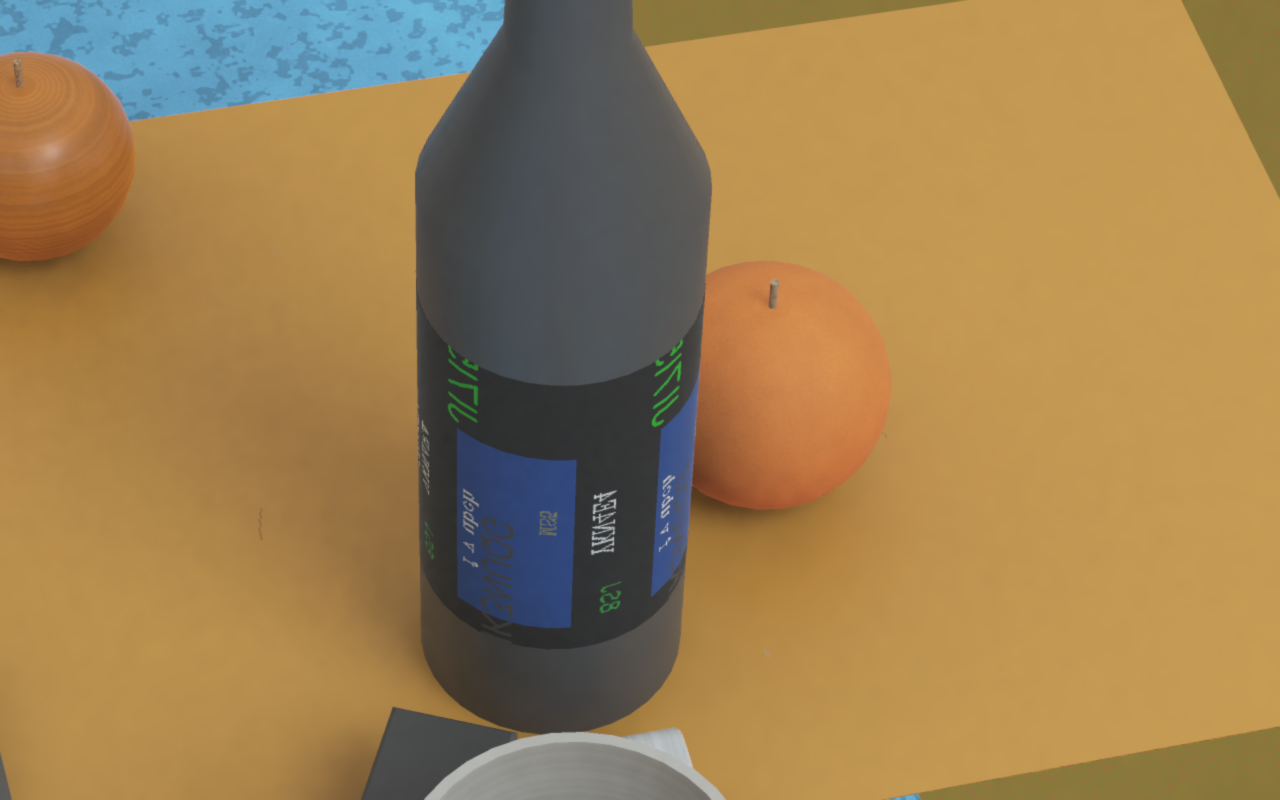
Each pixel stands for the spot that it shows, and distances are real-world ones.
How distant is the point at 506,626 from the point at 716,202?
0.226m

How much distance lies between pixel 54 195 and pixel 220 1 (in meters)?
0.147

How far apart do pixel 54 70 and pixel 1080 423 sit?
334 mm

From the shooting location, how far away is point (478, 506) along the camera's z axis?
101.7 cm

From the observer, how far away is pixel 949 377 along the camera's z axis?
3.873 feet

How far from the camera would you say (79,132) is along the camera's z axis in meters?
1.162

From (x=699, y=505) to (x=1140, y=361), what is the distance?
0.152m

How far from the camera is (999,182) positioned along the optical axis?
1238 mm

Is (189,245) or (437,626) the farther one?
(189,245)

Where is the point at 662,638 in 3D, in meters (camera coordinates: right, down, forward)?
(0.006, 0.068, 1.078)

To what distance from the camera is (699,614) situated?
3.659ft

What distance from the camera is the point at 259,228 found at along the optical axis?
1.212 metres

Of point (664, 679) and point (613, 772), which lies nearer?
point (613, 772)

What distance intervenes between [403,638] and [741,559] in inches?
4.10

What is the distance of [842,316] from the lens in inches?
43.66

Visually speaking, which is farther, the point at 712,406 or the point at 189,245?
the point at 189,245

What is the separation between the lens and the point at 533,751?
37.28 inches

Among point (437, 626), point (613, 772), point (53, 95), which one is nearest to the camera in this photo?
point (613, 772)

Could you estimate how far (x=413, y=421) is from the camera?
116.1cm

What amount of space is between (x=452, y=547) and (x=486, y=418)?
6.3cm

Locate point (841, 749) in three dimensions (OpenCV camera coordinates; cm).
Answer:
(5.8, 10.0, 108.5)

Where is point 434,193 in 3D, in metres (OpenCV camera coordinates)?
(-0.052, -0.052, 0.956)

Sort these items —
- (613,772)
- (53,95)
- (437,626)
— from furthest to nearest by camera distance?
1. (53,95)
2. (437,626)
3. (613,772)
